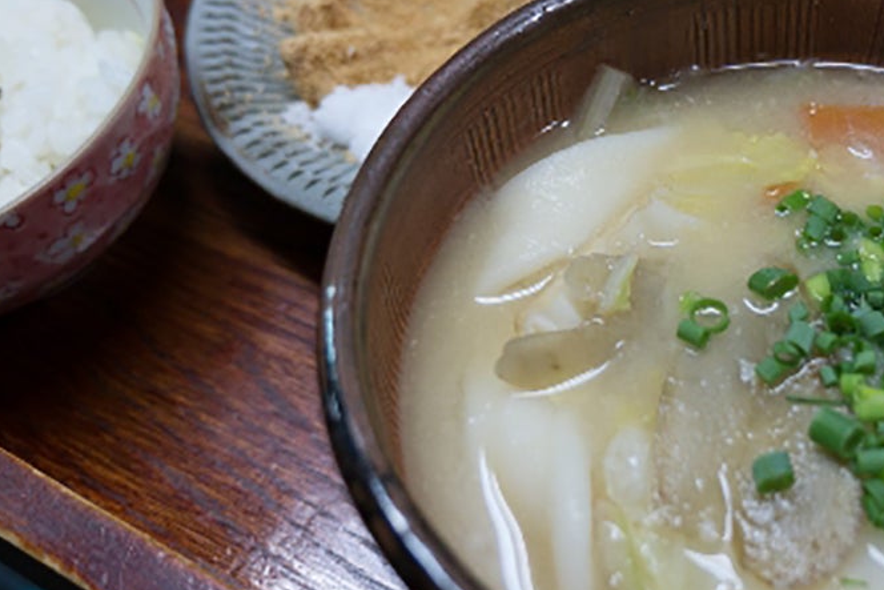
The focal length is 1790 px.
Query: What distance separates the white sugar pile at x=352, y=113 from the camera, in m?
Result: 0.458
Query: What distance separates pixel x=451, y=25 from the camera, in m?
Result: 0.485
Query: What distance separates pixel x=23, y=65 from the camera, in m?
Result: 0.448
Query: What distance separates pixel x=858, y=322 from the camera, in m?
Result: 0.346
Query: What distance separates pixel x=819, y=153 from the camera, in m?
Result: 0.390
